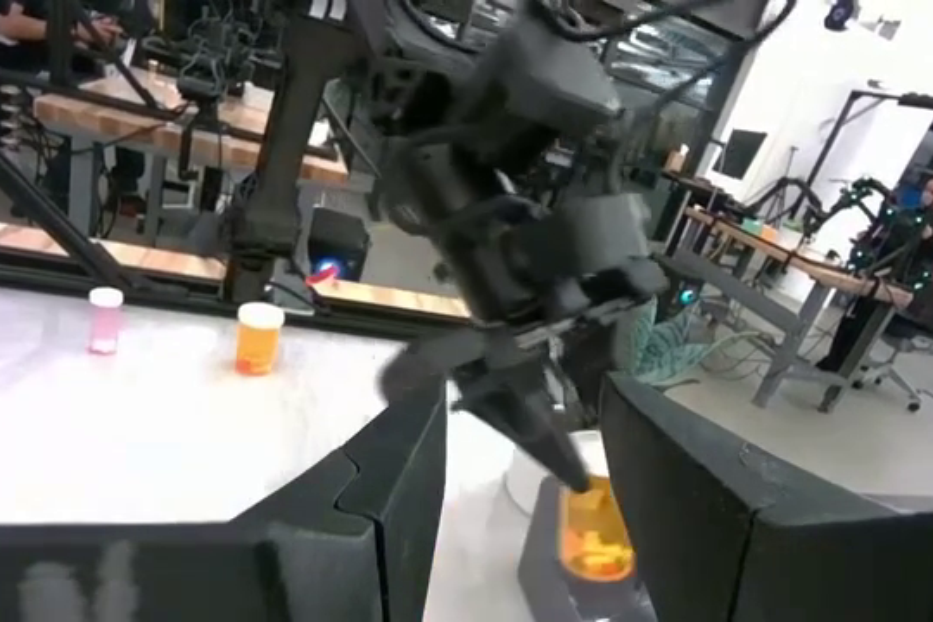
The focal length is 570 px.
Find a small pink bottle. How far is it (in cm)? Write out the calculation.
Position in the image: (107, 299)
Edge pixels: (104, 353), (106, 288)
Span in the image = √((106 − 104)² + (353 − 288)²) = 65 px
Real span ≈ 6.5 cm
Depth = focal length × real span / span in the image = 570 × 6.5 / 65 = 57.0 cm
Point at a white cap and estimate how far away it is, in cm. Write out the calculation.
Position in the image: (261, 317)
Edge pixels: (239, 316), (284, 316)
Span in the image = 284 − 239 = 45 px
Real span ≈ 4.4 cm
Depth = focal length × real span / span in the image = 570 × 4.4 / 45 = 55.7 cm
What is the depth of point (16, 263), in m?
0.624
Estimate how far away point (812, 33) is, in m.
5.055
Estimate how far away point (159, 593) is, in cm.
3.7
